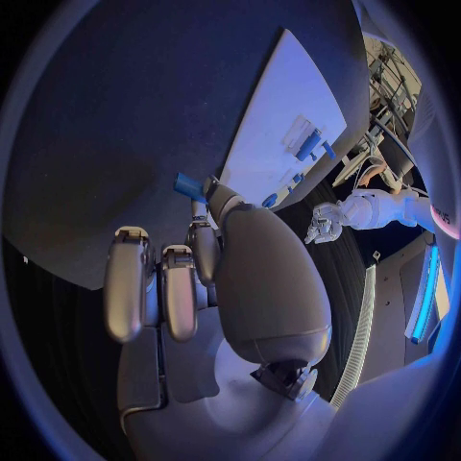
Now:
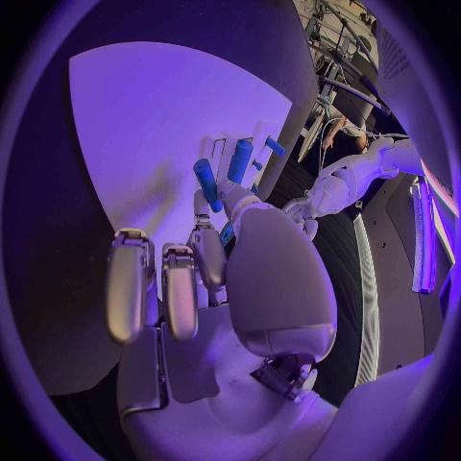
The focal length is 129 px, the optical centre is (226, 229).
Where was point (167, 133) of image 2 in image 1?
[291, 97]
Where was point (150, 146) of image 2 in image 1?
[283, 97]
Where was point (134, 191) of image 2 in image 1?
[264, 113]
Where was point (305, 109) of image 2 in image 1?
[354, 137]
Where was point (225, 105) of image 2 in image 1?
[315, 103]
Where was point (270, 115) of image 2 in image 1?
[331, 125]
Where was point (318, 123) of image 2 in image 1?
[360, 158]
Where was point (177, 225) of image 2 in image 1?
[259, 160]
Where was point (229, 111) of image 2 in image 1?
[315, 108]
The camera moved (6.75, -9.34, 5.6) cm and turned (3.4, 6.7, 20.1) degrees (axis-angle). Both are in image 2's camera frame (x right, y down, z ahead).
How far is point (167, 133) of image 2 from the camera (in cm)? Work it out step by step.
Match in image 1: (291, 97)
Lens distortion: too large to triangulate
Depth ≈ 8.8 cm
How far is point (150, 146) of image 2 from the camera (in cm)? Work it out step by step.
Match in image 1: (283, 97)
Lens distortion: too large to triangulate
Depth ≈ 8.2 cm
